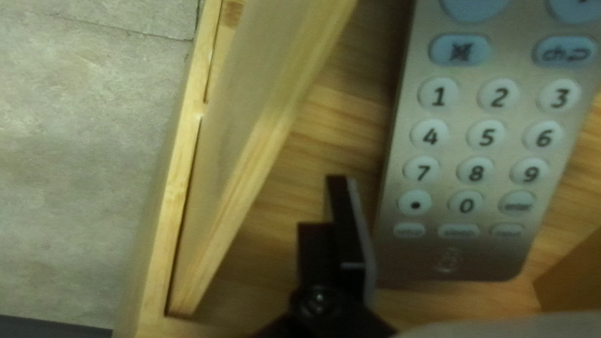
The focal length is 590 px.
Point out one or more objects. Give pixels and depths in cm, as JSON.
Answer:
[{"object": "open drawer", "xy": [263, 89], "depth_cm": 10.6}, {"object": "remote", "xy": [466, 128], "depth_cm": 14.5}]

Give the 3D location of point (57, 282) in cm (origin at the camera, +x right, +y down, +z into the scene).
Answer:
(-18.2, 8.5, 43.1)

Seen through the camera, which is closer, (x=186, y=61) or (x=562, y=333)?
(x=562, y=333)

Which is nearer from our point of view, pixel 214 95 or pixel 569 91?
pixel 569 91

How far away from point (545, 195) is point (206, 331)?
9.2 centimetres

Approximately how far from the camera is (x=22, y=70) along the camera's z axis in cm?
28.3

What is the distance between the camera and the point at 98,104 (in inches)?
11.82

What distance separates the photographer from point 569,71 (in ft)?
0.445

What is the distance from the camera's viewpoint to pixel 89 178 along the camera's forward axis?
1.128 ft

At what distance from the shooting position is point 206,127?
17.1 centimetres

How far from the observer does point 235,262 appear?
7.35 inches

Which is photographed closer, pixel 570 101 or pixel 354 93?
pixel 570 101

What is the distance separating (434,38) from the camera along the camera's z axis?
0.432ft

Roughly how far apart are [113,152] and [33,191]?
0.221 feet

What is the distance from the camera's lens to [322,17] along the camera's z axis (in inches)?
3.54

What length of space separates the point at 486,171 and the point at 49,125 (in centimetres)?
24.3

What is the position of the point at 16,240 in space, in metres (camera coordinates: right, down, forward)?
(-0.194, 0.049, 0.393)

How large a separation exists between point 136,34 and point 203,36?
68 mm
